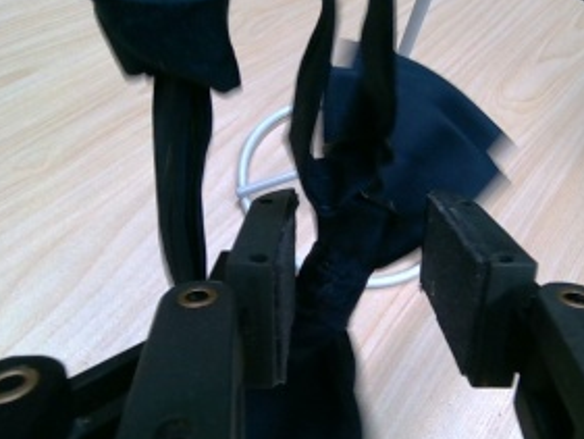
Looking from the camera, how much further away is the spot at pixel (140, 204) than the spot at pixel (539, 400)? by 181 mm
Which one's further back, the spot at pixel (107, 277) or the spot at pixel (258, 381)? I think the spot at pixel (107, 277).
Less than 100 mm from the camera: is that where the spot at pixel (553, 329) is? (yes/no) Yes
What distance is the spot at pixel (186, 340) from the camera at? Close to 66 mm.
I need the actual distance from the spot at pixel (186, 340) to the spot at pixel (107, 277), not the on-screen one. approx 179 mm
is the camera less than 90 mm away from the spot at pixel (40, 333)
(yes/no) No
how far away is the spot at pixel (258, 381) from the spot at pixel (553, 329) My estimate is 51 mm.
